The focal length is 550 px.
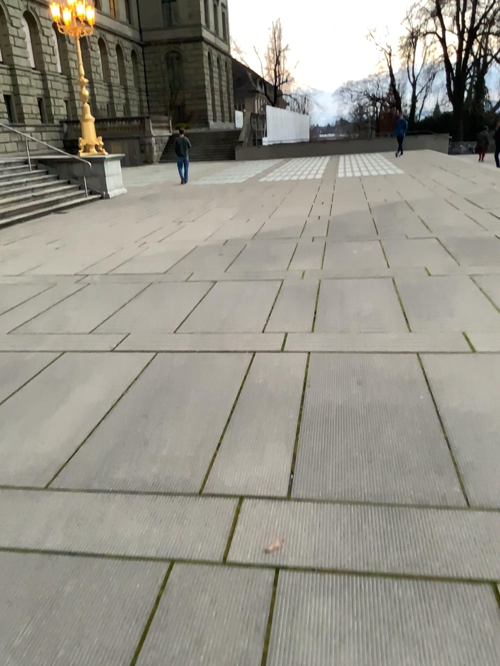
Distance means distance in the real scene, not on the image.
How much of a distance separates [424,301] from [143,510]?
3.23 m

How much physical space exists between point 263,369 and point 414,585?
1.96 m

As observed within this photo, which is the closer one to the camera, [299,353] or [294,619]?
[294,619]

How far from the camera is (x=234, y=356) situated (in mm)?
3955

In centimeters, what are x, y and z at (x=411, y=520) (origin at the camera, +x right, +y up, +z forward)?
(65, -78, 221)

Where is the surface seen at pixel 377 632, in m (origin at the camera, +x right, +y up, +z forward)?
(0.40, -0.96, 1.73)

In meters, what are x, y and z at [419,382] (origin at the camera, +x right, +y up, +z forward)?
(1.05, -0.35, 3.39)

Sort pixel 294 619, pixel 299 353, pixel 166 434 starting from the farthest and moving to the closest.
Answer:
pixel 299 353 → pixel 166 434 → pixel 294 619

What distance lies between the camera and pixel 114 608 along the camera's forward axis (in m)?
1.86

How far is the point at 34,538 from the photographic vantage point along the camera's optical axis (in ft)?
7.30

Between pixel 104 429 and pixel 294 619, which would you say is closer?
pixel 294 619

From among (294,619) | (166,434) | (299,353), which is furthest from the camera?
(299,353)

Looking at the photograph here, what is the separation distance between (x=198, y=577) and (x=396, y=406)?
1591 mm

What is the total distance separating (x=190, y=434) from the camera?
2945 millimetres

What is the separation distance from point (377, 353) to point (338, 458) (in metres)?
1.34

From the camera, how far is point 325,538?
7.00 feet

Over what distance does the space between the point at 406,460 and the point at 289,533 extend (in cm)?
76

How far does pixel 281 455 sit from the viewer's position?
8.87 feet

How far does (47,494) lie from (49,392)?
116cm

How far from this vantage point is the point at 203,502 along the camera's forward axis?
2.39m

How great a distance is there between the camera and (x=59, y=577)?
2.02 m

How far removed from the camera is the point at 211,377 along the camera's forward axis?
364 cm
